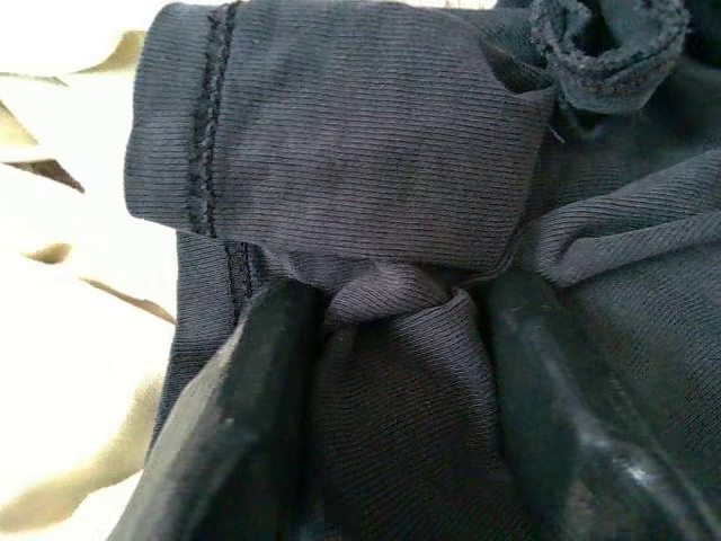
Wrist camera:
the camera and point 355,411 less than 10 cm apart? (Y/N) Y
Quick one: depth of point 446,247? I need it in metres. Roughly 0.081 m from the viewpoint.
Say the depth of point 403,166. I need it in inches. That's 3.0 in.
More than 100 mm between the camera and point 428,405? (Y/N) N
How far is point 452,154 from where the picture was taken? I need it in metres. Its depth is about 0.078 m.
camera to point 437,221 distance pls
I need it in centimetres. Roughly 7.9 cm from the viewpoint.
